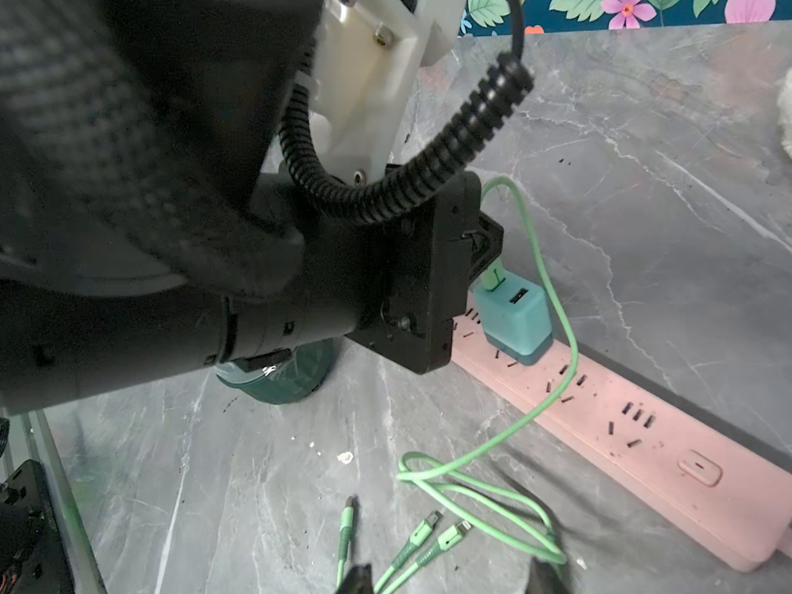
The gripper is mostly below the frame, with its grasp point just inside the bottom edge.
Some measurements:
the teal adapter sideways correction - Right 4.1 cm.
the teal adapter z-depth - 24.2 cm.
end effector to the pink power strip axial - 8.7 cm.
lateral correction for the pink power strip - Right.
